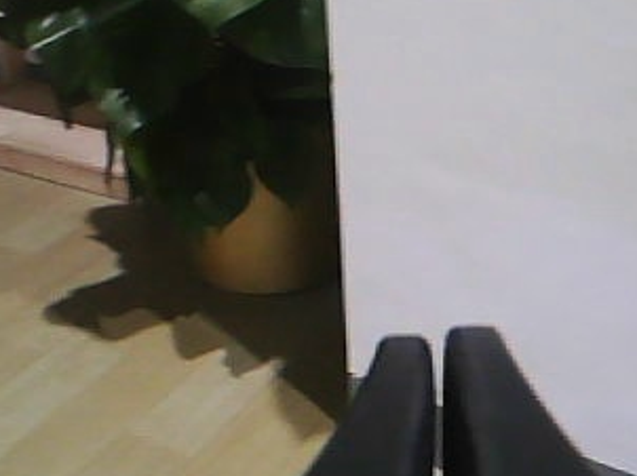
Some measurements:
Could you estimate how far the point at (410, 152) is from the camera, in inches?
~50.0 in
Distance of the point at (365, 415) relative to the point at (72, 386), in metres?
~1.685 m
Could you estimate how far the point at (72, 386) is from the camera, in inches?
~68.0 in
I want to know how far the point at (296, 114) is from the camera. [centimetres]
~163.1 cm
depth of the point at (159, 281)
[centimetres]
~197.9 cm
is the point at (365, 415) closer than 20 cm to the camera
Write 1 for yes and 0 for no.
1
